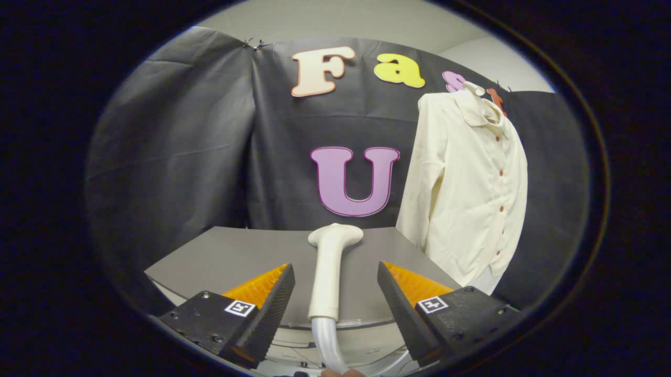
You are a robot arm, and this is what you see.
**how far away is the grey table at pixel (235, 256) from the camera in this shot**
0.264 m.

**how far away is the cream shirt at pixel (466, 189) from the camera in this shot**
0.272 m.

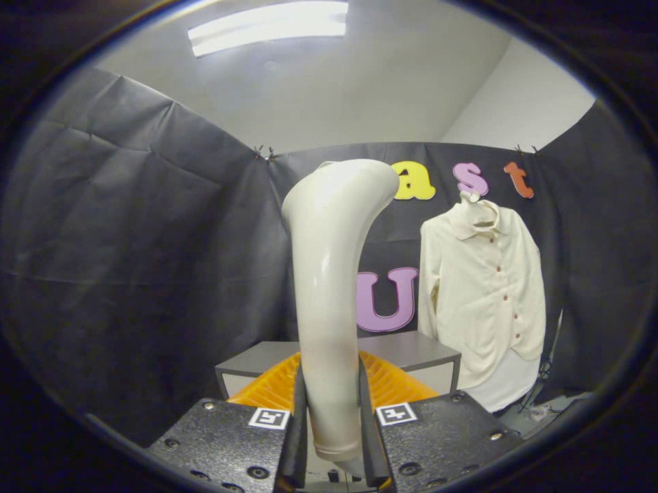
**how far away is the grey table at pixel (417, 352) from the camera in this shot**
0.411 m.

**how far away is the point at (399, 409) from the camera in this shot**
0.060 m.

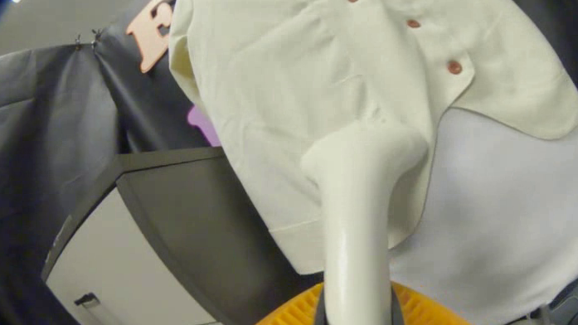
**how far away is the white board at pixel (512, 219) from the camera in this shot**
0.204 m.

**how far away is the dark-topped cabinet at pixel (180, 227) from the camera in this shot**
0.205 m.

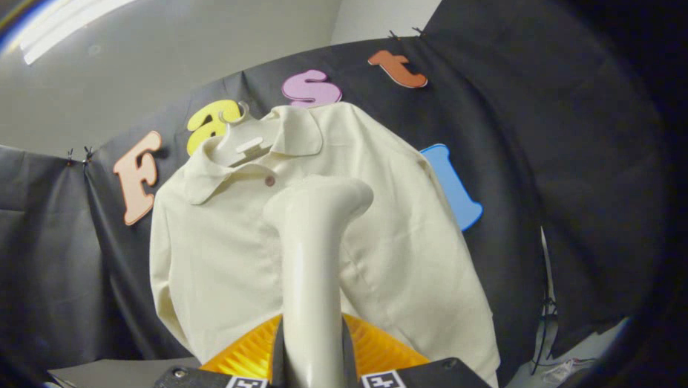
**how far away is the hanging shirt at pixel (413, 246) from the camera in this shot**
0.304 m.

**how far away is the point at (343, 30) from the camera in this shot**
1.896 m.

